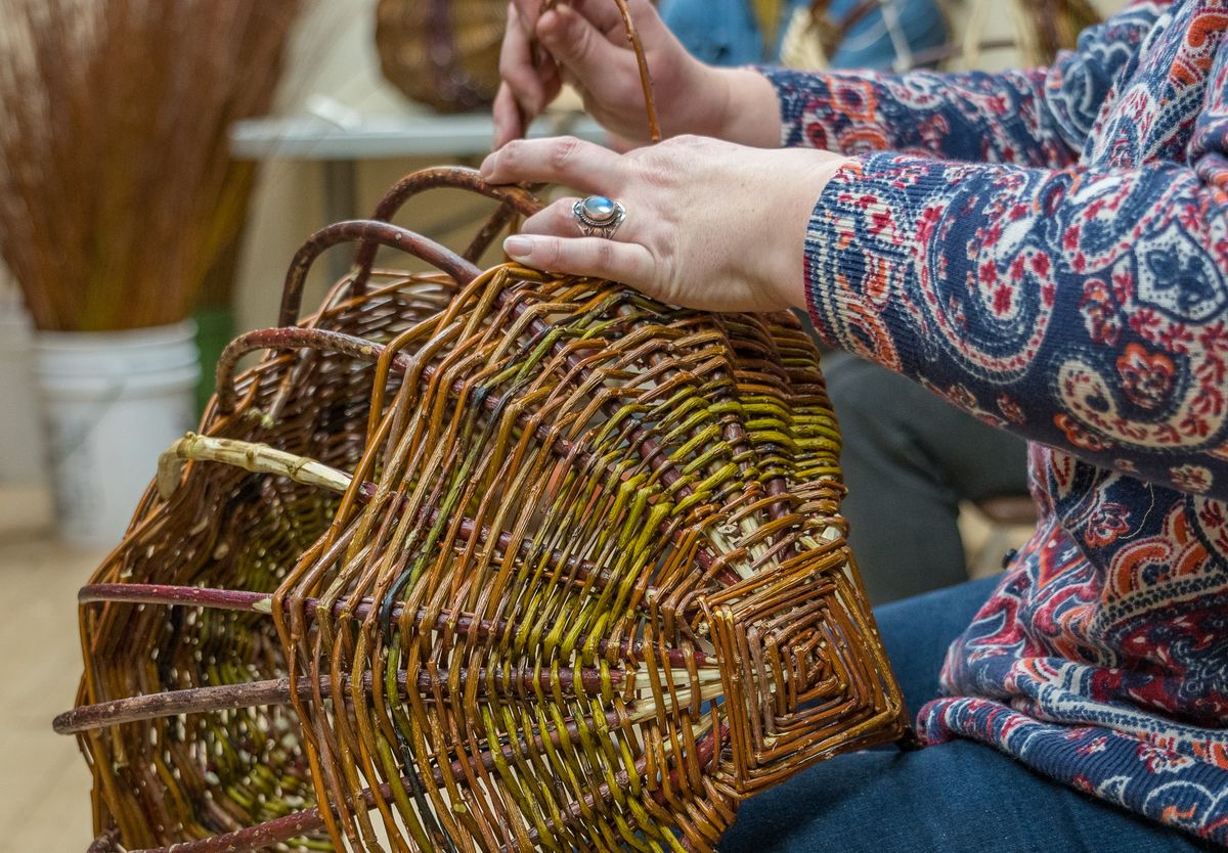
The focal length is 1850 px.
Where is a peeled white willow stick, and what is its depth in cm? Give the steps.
Pixel: (246, 461)
Opposite edges: (160, 456), (351, 479)
Span in the image = √((351 - 160)² + (479 - 456)²) = 192 px
True span ≈ 11.0 cm
Depth = focal length · true span / span in the image = 1850 · 11.0 / 192 = 106.0 cm
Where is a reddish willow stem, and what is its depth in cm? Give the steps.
Pixel: (326, 691)
Opposite edges: (56, 720), (621, 671)
Span in the image = √((621 - 56)² + (720 - 671)²) = 567 px
True span ≈ 30.2 cm
Depth = focal length · true span / span in the image = 1850 · 30.2 / 567 = 98.5 cm
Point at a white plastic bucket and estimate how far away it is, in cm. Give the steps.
Pixel: (111, 418)
Opposite edges: (76, 544), (137, 330)
Span in the image = √((137 - 76)² + (544 - 330)²) = 223 px
True span ≈ 35.1 cm
Depth = focal length · true span / span in the image = 1850 · 35.1 / 223 = 291.2 cm
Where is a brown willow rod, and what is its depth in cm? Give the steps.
Pixel: (357, 612)
Opposite edges: (82, 587), (711, 661)
Span in the image = √((711 - 82)² + (661 - 587)²) = 633 px
True span ≈ 34.0 cm
Depth = focal length · true span / span in the image = 1850 · 34.0 / 633 = 99.4 cm
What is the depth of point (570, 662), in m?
1.01
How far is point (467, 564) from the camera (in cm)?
98.5
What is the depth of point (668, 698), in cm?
98.7
